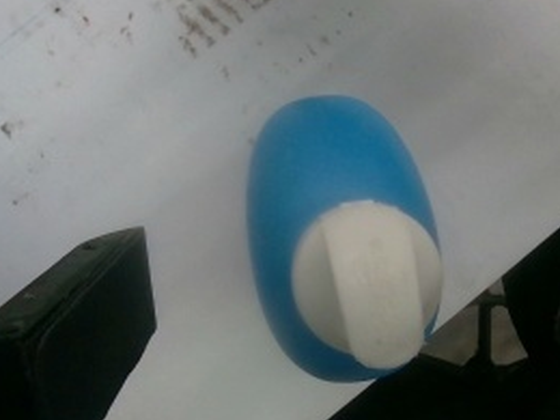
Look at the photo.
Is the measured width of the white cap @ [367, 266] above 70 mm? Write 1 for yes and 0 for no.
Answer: 0
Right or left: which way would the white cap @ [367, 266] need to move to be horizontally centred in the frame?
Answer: left
